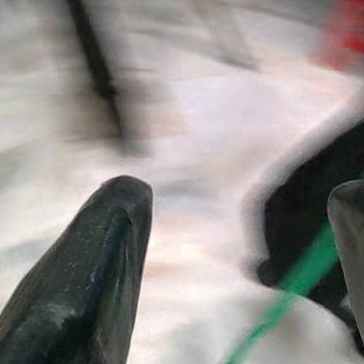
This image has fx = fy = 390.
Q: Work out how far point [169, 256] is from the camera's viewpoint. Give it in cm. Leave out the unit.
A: 92.5
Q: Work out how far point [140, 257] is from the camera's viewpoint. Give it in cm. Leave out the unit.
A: 9.1
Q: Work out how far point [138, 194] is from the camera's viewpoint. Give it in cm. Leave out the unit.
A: 8.7
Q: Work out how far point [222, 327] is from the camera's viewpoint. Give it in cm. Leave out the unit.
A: 85.8
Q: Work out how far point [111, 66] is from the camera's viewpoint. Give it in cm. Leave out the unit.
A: 90.7
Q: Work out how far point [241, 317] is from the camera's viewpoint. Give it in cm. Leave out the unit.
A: 86.4
